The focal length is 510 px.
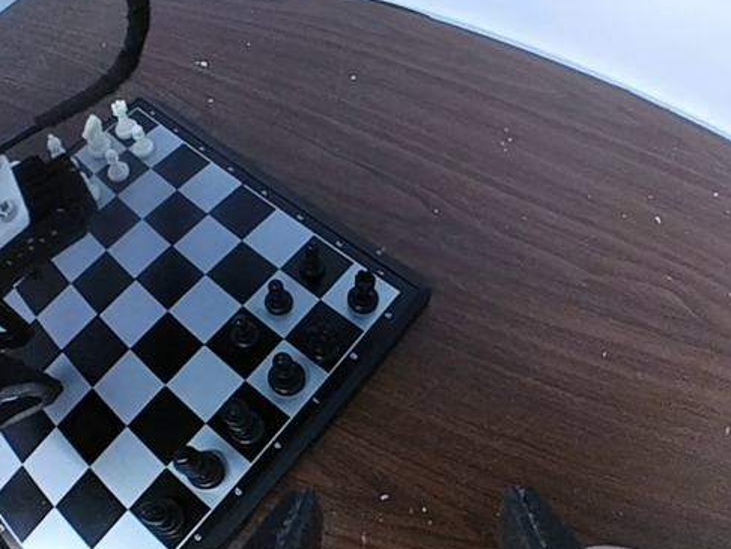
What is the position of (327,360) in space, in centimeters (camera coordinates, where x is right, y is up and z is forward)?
(-2.1, -4.6, 27.0)

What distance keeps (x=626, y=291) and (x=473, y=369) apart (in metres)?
0.129

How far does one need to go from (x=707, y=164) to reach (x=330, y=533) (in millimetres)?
440

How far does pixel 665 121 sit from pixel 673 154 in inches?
1.90

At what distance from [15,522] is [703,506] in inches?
15.60

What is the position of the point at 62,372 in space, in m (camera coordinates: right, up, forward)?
(-0.175, -0.058, 0.257)

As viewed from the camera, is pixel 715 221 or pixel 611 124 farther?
pixel 611 124

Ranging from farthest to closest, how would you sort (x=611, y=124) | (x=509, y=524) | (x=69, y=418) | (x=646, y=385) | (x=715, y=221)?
(x=611, y=124)
(x=715, y=221)
(x=646, y=385)
(x=69, y=418)
(x=509, y=524)

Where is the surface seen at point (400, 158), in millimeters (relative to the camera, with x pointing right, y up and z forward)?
(26, 86, 371)

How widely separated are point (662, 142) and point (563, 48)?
5.79 inches

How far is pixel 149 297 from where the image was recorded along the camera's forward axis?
0.285m

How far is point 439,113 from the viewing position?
1.312 feet

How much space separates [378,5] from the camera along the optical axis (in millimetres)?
486

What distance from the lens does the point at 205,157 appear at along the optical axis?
342mm

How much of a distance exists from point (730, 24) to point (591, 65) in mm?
155

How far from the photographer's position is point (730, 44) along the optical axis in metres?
0.371

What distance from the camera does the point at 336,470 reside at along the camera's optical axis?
0.848 ft

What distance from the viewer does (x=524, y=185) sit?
0.365 meters

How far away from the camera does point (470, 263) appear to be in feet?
1.073

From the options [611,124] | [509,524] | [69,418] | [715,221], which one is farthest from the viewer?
[611,124]

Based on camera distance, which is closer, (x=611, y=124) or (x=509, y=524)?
(x=509, y=524)

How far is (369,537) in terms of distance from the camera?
24.1 centimetres

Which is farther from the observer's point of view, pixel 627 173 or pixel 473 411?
pixel 627 173
